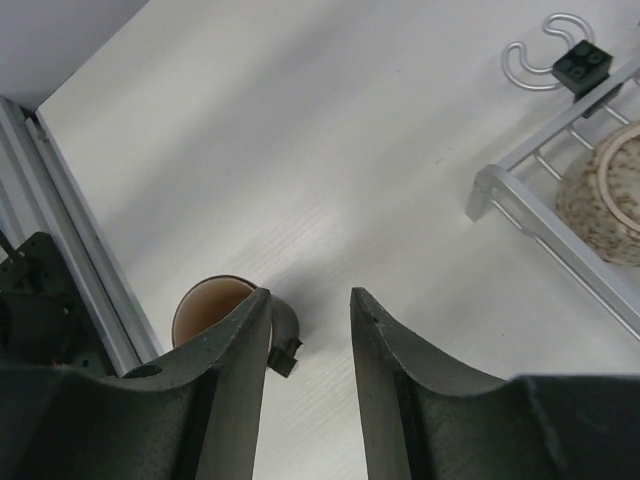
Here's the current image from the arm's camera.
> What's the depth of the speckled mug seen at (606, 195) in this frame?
0.184 metres
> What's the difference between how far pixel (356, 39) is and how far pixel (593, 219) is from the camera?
0.147 metres
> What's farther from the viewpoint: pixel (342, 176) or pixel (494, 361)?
Pixel (342, 176)
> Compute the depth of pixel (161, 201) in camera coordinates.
0.367 metres
